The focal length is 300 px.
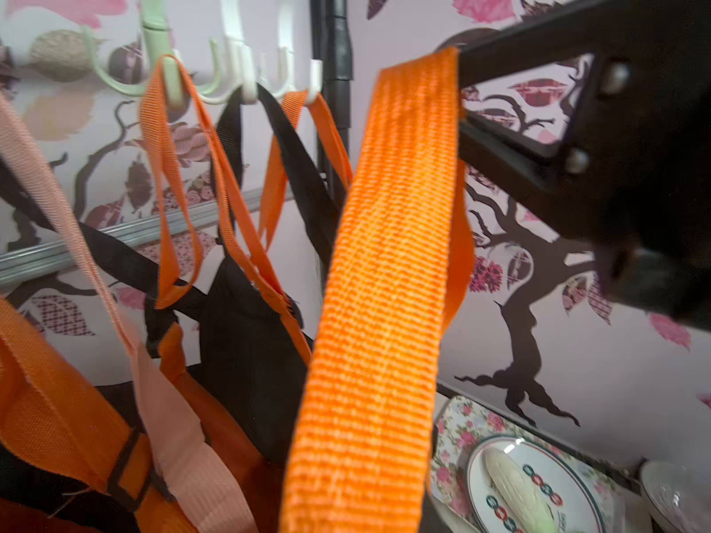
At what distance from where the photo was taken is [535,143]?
106mm

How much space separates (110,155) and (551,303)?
0.762 m

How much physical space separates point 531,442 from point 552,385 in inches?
4.67

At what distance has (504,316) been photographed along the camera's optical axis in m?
0.639

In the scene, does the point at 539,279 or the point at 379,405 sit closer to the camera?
the point at 379,405

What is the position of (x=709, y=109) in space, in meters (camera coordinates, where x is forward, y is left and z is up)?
(0.071, -0.088, 0.036)

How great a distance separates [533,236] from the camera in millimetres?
555

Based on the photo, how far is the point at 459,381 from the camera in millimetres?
759

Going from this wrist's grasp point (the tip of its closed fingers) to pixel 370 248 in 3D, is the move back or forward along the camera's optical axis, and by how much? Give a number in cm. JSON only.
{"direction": "back", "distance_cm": 2.1}

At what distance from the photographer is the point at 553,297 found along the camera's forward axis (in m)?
0.570

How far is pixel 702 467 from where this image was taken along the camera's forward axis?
52.6 centimetres

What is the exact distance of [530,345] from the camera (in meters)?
0.628

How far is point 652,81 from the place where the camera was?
75 mm

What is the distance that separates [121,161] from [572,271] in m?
0.746

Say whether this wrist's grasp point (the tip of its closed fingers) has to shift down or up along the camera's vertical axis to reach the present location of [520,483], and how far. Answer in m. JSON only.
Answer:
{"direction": "down", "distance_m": 0.286}

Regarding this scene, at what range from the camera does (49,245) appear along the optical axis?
1.221ft

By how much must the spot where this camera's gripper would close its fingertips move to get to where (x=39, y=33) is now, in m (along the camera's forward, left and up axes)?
(0.220, 0.343, 0.284)

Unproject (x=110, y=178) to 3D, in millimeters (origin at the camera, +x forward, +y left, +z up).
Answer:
(411, 339, 115)

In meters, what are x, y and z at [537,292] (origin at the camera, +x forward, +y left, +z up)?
(0.585, -0.358, -0.048)

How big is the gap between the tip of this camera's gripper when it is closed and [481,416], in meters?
0.665

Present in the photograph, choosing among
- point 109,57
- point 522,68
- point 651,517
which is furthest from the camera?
point 651,517

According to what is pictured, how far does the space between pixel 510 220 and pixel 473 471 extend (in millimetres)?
435

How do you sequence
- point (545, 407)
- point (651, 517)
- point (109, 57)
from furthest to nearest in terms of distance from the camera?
point (545, 407) > point (651, 517) > point (109, 57)

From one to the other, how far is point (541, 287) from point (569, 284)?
0.149ft

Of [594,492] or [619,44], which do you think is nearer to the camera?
[619,44]

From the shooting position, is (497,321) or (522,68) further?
(497,321)

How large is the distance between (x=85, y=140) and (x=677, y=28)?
1.738 ft
